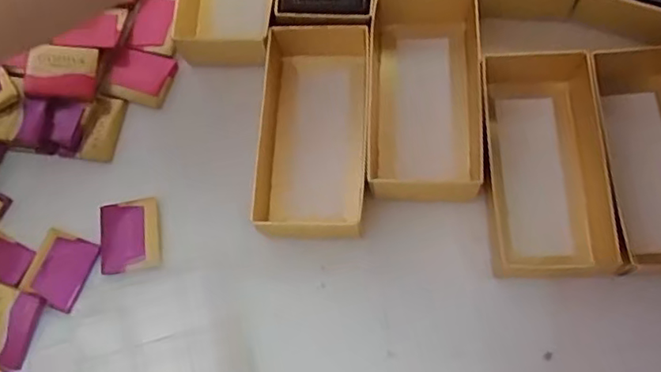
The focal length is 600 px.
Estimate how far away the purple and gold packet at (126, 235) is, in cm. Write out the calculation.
Edges: (130, 200), (130, 271)
Physical size ≈ 3.9 cm
Apparent size = 271 − 200 = 71 px
Depth = focal length × physical size ÷ apparent size = 600 × 3.9 ÷ 71 = 33.0 cm
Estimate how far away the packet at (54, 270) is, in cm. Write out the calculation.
Edges: (83, 239), (49, 305)
Physical size ≈ 4.1 cm
Apparent size = √((83 − 49)² + (305 − 239)²) = 74 px
Depth = focal length × physical size ÷ apparent size = 600 × 4.1 ÷ 74 = 33.2 cm
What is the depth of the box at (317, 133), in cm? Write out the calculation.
Edges: (312, 26), (308, 237)
Physical size ≈ 11.7 cm
Apparent size = √((312 − 308)² + (237 − 26)²) = 211 px
Depth = focal length × physical size ÷ apparent size = 600 × 11.7 ÷ 211 = 33.3 cm
